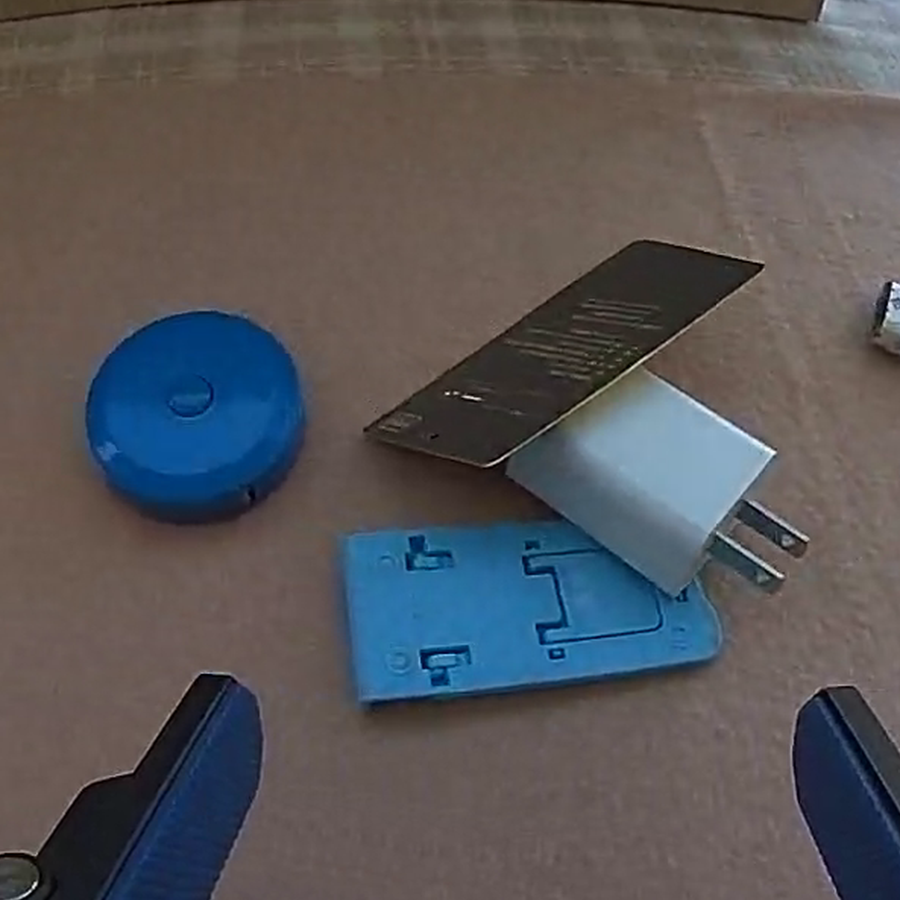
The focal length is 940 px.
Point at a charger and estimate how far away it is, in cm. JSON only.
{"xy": [644, 471], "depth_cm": 18.3}
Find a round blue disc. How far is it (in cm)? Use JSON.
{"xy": [198, 410], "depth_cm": 19.1}
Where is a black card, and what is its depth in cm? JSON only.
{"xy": [610, 320], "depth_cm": 21.4}
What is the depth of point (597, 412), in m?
0.192
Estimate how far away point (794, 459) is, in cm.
22.3
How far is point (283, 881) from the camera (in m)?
0.157
